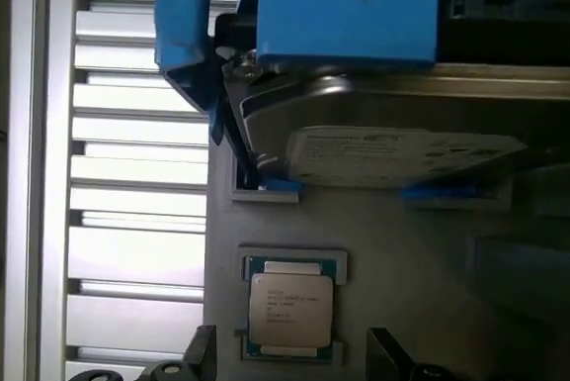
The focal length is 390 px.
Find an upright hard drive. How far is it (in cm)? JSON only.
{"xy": [388, 152], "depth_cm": 11.3}
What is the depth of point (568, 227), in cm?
20.0
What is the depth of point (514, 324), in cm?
20.6
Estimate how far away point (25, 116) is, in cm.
21.9
